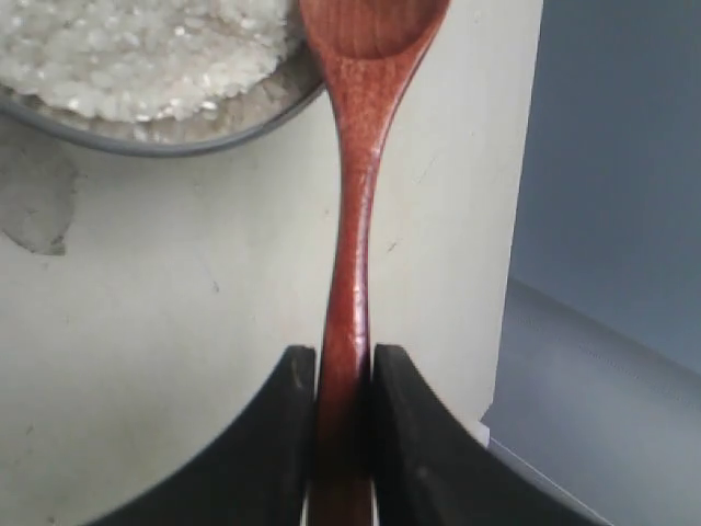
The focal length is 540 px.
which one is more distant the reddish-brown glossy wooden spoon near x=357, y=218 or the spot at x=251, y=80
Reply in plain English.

In this photo, of the reddish-brown glossy wooden spoon near x=357, y=218 and the spot at x=251, y=80, the more distant one is the spot at x=251, y=80.

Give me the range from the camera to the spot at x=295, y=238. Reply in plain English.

From the lens, the spot at x=295, y=238 is about 279 millimeters away.

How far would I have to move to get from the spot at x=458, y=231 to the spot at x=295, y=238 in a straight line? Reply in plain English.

The vector from the spot at x=458, y=231 to the spot at x=295, y=238 has a length of 194 millimeters.

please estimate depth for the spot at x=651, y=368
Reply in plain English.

The camera sees the spot at x=651, y=368 at a depth of 890 millimeters.

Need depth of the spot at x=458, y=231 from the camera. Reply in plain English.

The depth at the spot at x=458, y=231 is 435 millimeters.

